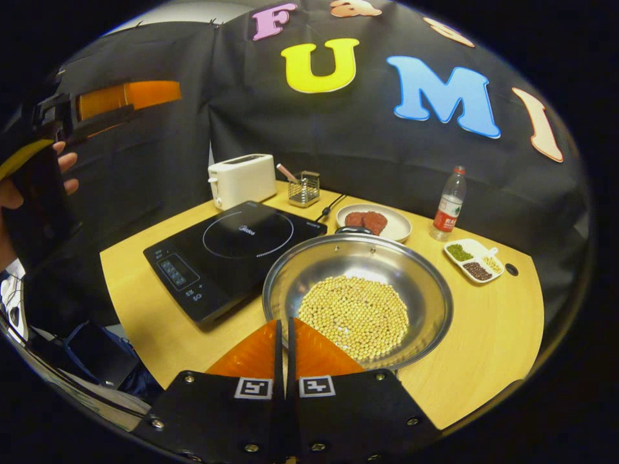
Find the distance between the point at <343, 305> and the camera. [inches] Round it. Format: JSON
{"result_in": 12}

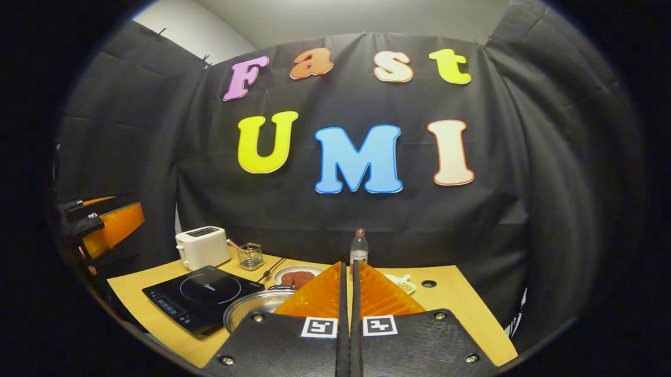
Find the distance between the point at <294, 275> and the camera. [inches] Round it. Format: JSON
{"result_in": 25}

